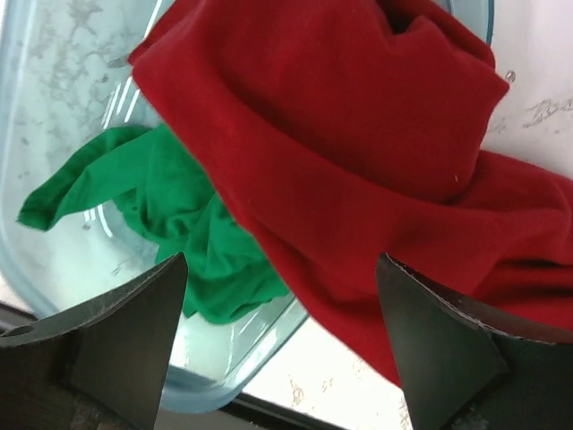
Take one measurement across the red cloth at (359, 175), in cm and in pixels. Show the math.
Physical span ≈ 13.0 cm
Endpoints: (263, 247), (495, 75)
Span in the image = √((495 − 263)² + (247 − 75)²) = 289 px
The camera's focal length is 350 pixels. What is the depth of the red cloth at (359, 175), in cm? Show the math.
Distance = focal length × physical span / span in the image = 350 × 13.0 / 289 = 15.7 cm
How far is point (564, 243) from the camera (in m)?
0.182
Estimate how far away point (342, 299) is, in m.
0.183
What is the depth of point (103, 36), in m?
0.285
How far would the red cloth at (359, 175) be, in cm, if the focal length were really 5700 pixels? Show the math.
Distance = focal length × physical span / span in the image = 5700 × 13.0 / 289 = 256.4 cm
